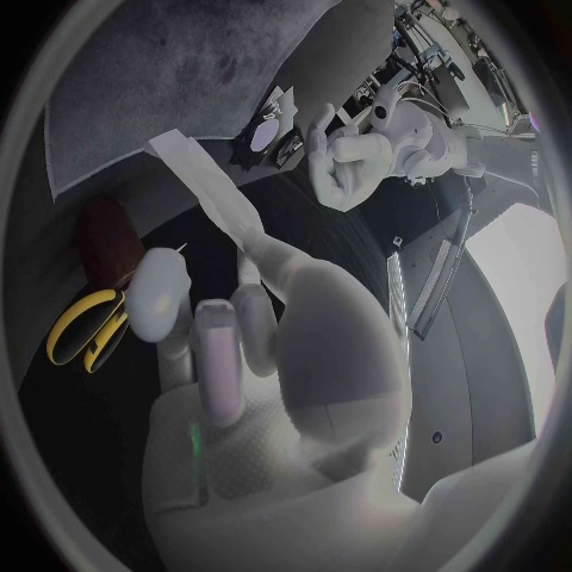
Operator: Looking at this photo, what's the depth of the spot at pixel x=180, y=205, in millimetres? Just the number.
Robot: 273
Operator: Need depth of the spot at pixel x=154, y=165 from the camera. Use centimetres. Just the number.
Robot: 15.8
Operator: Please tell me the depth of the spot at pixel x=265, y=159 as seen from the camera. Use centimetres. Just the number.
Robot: 42.0
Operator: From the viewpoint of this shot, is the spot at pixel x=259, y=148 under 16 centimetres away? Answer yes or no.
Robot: No.
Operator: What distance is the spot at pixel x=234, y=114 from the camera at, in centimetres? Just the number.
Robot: 20.6
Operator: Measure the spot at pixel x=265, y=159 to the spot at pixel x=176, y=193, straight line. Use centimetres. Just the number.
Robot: 28.5
